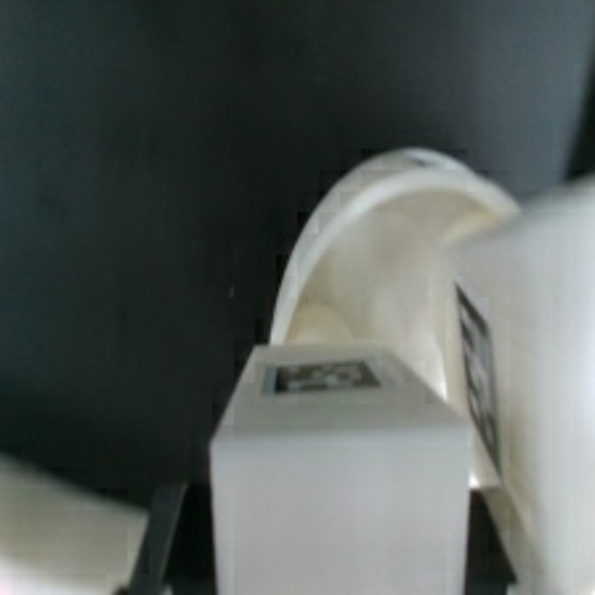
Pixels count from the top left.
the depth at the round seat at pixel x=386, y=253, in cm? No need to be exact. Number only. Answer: 15
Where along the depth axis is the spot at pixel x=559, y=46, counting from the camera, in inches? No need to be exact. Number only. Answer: 5
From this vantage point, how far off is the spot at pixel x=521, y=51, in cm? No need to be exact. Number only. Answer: 14
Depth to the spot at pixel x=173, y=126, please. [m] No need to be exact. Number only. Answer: 0.15
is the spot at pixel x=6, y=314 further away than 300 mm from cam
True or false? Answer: false
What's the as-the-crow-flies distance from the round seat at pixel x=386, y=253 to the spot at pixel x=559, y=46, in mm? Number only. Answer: 66
